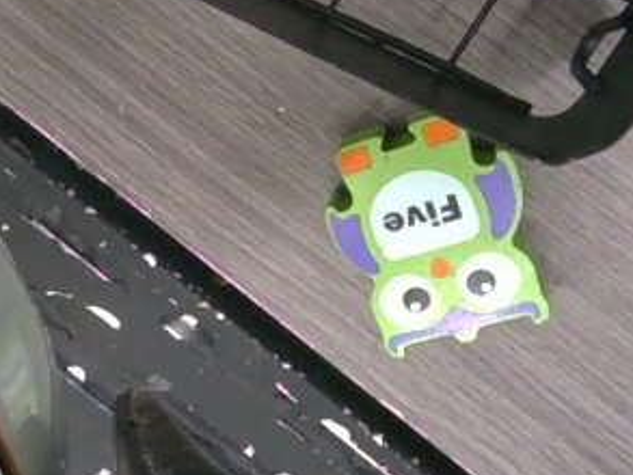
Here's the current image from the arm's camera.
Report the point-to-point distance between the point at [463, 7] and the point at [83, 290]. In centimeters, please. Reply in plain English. It comes to 15.5 cm.
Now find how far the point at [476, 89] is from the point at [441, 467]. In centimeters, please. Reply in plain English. Somewhere around 13.6 cm.
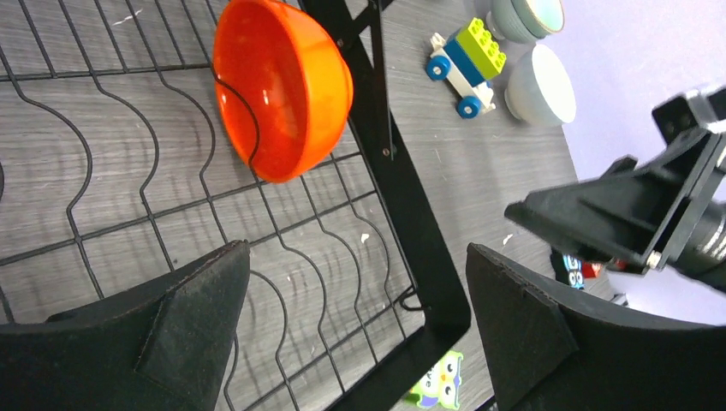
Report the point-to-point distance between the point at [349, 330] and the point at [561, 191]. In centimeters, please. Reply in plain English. It comes to 19.1 cm.
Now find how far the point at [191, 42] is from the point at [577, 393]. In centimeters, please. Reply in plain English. Somewhere around 31.0 cm.
